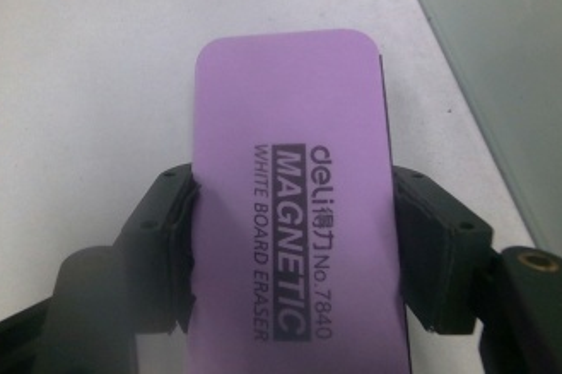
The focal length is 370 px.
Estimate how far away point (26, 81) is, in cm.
13.9
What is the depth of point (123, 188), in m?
0.125
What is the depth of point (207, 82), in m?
0.088
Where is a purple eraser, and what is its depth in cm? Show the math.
Position in the image: (299, 309)
Edge pixels: (197, 202), (392, 202)
Size in the image = 392 - 197 = 195 px
True size ≈ 4.1 cm
Distance = focal length * true size / size in the image = 370 * 4.1 / 195 = 7.8 cm
